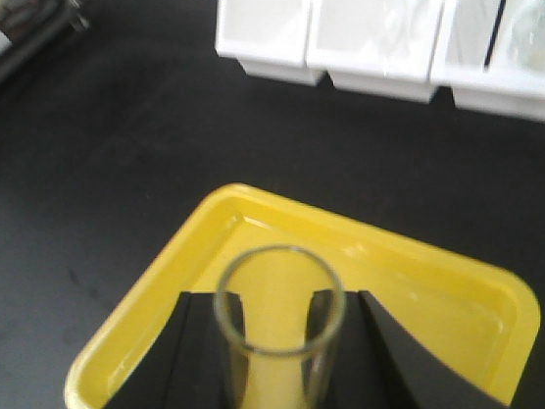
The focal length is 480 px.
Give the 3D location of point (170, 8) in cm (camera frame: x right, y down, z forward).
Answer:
(-20.4, -39.1, 96.4)

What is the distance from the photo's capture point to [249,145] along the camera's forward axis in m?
0.612

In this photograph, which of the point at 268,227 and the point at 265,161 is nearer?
the point at 268,227

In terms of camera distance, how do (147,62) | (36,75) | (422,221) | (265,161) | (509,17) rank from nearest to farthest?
(422,221)
(509,17)
(265,161)
(147,62)
(36,75)

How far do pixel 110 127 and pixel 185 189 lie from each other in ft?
0.769

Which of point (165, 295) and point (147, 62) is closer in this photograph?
point (165, 295)

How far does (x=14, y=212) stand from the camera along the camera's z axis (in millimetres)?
698

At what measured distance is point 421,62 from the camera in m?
0.494

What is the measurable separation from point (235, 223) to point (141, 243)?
0.396ft

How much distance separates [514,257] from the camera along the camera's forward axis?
40.2 centimetres

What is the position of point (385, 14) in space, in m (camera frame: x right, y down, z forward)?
(0.150, -0.253, 0.645)

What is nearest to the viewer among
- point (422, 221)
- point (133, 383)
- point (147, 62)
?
point (133, 383)

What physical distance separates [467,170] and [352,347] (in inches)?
16.48

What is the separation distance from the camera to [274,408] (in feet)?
0.289

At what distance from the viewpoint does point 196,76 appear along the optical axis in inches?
30.04

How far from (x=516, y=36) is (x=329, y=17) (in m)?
0.203

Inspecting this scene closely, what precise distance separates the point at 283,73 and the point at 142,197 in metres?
0.252

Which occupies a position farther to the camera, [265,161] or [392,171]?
[265,161]

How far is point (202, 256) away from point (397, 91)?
0.292 metres

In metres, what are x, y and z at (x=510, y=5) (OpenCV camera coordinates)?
(0.233, -0.196, 0.478)

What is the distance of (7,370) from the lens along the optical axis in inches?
20.44

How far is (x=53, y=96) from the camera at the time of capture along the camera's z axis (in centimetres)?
89.1

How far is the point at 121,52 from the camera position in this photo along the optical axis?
3.000ft
